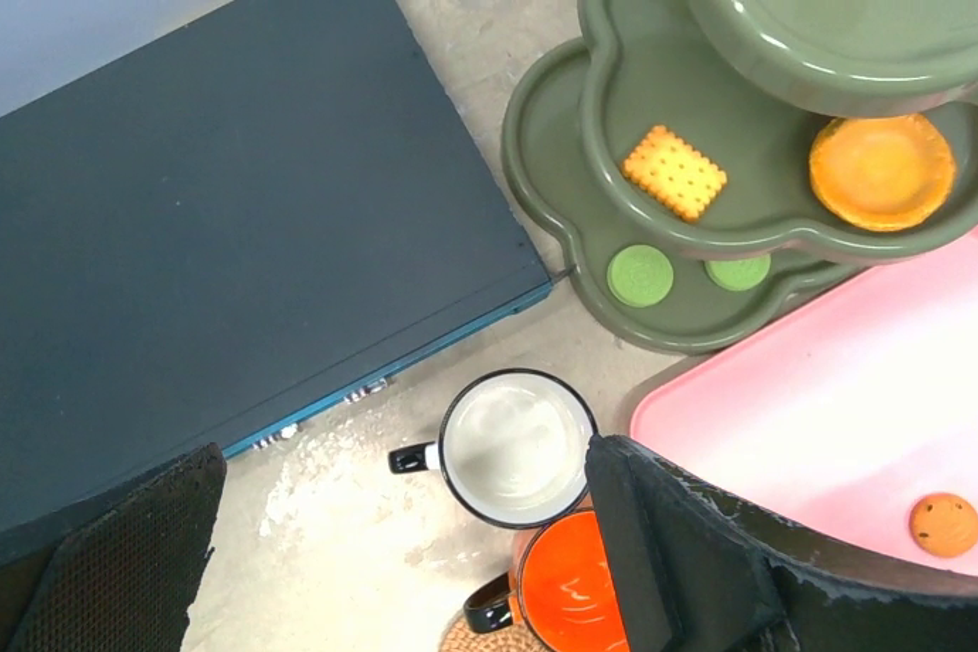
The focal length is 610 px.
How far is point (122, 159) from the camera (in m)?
0.42
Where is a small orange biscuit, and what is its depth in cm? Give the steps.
Pixel: (944, 522)
Edges: (945, 493), (945, 557)
Apparent size = 557 − 493 = 64 px
True size ≈ 4.2 cm
Depth = focal length × true size / apparent size = 610 × 4.2 / 64 = 40.0 cm
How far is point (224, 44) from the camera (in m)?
0.43
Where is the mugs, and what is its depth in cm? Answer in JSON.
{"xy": [406, 468], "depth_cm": 35.0}
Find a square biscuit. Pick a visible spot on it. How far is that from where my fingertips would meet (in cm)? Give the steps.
Where the fingertips would meet: at (415, 449), depth ≈ 14.8 cm
Square biscuit: at (675, 172), depth ≈ 30.4 cm
Forward = object depth − fingertip depth = 30.4 − 14.8 = 15.6 cm
Right of the fingertips ≈ 12.2 cm
Down from the fingertips ≈ -11.2 cm
Distance = √(forward² + right² + down²) = √(15.6² + 12.2² + (-11.2)²) = 22.8 cm
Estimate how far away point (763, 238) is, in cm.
29.6
